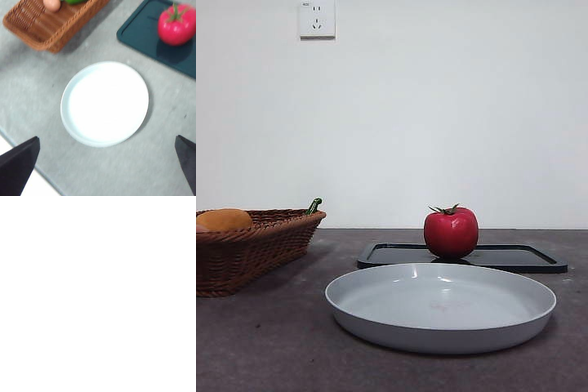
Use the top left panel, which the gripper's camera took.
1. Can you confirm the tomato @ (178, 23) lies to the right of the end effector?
yes
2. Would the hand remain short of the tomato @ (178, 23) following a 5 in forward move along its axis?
yes
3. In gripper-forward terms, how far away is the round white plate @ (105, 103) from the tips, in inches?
10.1 in
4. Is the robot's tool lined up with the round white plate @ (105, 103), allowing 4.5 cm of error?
no
